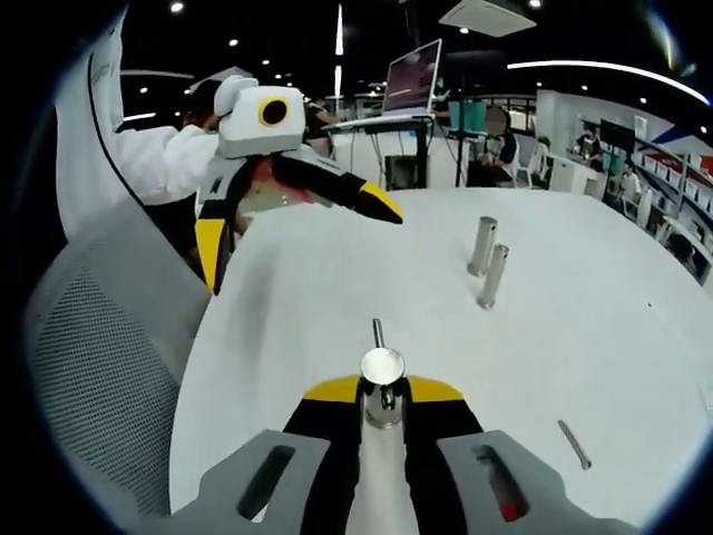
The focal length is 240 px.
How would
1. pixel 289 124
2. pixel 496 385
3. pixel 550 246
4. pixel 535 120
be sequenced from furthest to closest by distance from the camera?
pixel 535 120 → pixel 550 246 → pixel 289 124 → pixel 496 385

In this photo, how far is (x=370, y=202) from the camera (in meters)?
0.20

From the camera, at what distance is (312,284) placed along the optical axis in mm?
252

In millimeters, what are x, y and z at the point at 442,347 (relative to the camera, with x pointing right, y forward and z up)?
(57, 178, -59)

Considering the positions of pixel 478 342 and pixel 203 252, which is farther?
pixel 478 342

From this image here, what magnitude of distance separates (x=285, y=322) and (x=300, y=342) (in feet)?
0.10

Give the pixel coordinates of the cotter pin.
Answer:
[378, 332]

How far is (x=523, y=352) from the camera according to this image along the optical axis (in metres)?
0.16

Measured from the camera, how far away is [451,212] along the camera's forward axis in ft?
1.32

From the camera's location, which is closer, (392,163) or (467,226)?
(467,226)

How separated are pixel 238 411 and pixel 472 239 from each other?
342 mm

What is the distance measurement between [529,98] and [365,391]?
599.2 centimetres

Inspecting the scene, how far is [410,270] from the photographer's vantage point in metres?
0.27

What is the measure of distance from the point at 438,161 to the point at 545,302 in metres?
1.91

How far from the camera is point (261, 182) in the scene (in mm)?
214

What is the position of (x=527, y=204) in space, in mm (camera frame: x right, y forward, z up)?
(369, 456, 163)

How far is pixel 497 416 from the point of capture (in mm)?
123

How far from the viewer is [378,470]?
0.341 ft
